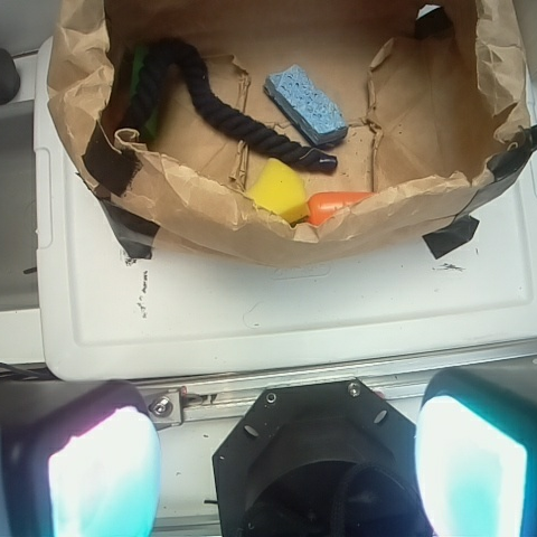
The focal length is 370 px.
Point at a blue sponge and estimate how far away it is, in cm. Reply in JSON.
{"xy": [314, 114], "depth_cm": 27.6}
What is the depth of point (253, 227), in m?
0.165
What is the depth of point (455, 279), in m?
0.282
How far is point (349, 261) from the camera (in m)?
0.285
